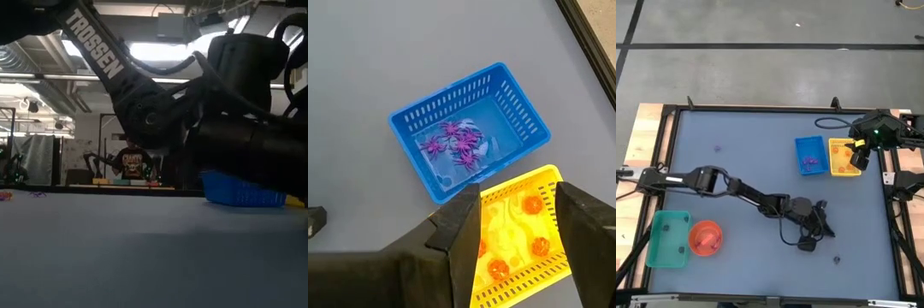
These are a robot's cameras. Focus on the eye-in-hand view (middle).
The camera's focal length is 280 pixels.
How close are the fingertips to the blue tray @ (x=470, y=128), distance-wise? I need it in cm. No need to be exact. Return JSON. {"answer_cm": 26}
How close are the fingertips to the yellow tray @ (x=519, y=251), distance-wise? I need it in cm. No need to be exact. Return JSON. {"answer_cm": 25}
